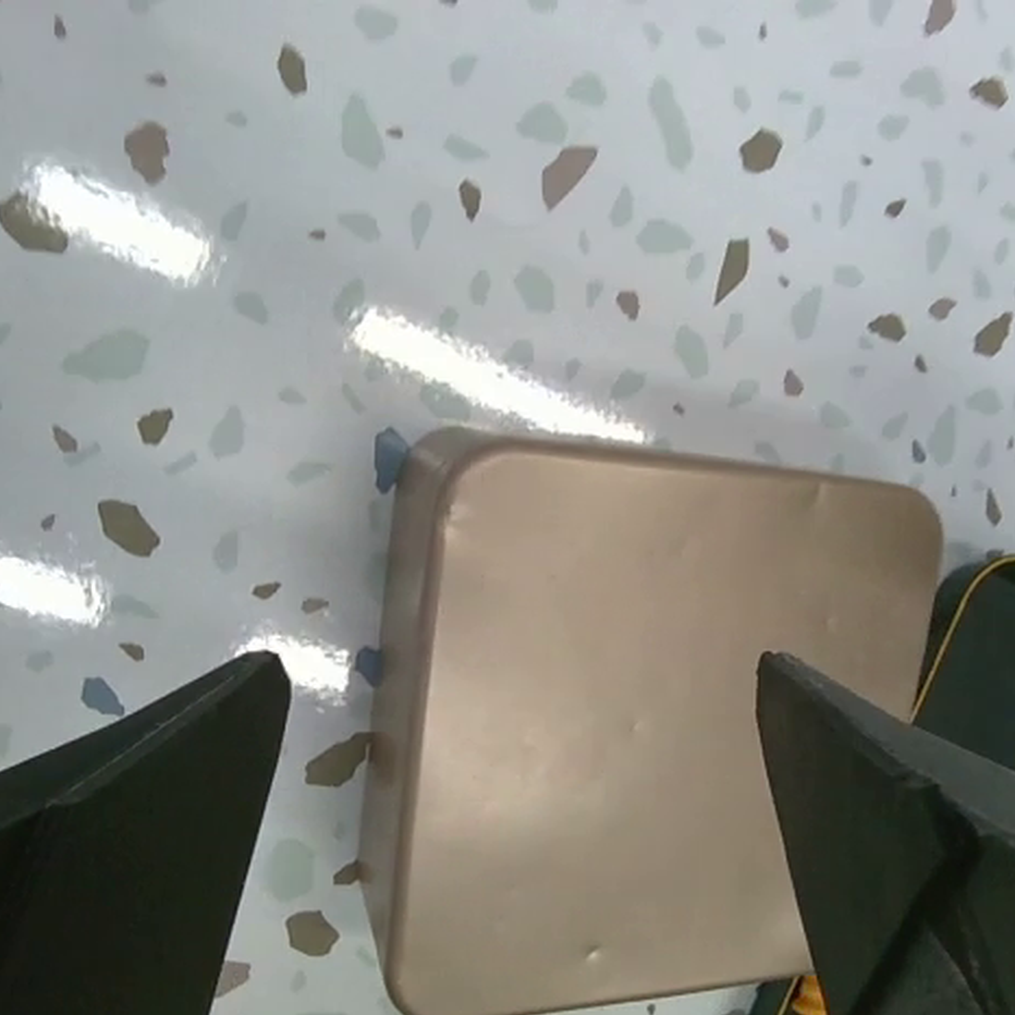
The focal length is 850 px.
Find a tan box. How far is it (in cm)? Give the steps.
Position in the image: (573, 848)
Opposite edges: (616, 1000), (675, 457)
Apparent size = √((675 - 616)² + (1000 - 457)²) = 546 px
Real size ≈ 18.0 cm
Depth = focal length · real size / apparent size = 850 · 18.0 / 546 = 28.0 cm
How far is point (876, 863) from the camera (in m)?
0.095
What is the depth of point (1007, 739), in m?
0.415
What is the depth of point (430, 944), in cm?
25.2
